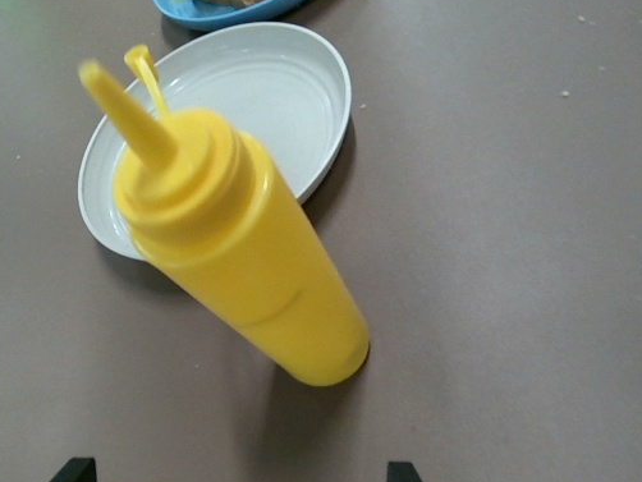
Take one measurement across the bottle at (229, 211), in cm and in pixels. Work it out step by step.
Physical span ≈ 4.4 cm
Edge pixels: (147, 261), (283, 179)
Apparent span = √((283 − 147)² + (261 − 179)²) = 159 px
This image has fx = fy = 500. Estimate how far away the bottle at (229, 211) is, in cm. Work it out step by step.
Distance = focal length × physical span ÷ apparent span = 500 × 4.4 ÷ 159 = 13.8 cm
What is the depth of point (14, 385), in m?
0.324
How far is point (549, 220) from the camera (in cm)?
24.4
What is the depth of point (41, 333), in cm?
33.6
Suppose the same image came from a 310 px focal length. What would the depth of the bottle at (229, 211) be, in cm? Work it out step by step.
Distance = focal length × physical span ÷ apparent span = 310 × 4.4 ÷ 159 = 8.6 cm
